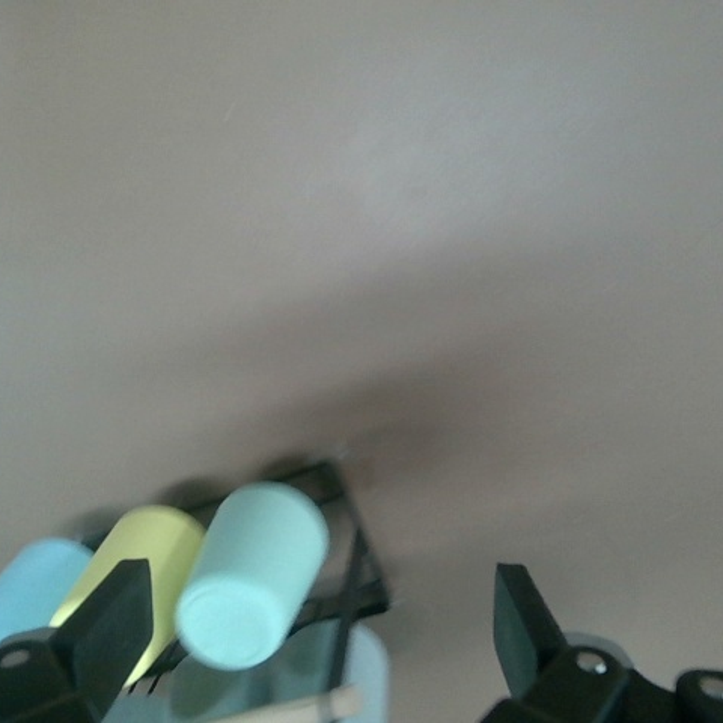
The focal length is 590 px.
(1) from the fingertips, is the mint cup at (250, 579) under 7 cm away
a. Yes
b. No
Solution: b.
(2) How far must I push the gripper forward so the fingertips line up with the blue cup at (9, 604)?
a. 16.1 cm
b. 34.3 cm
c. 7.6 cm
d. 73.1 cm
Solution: a.
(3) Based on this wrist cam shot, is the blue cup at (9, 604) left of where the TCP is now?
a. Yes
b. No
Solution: a.
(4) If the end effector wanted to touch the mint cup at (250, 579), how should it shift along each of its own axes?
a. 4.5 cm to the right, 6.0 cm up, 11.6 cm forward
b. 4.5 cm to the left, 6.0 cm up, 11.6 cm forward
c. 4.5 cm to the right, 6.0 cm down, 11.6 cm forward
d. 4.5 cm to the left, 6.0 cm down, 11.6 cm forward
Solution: d.
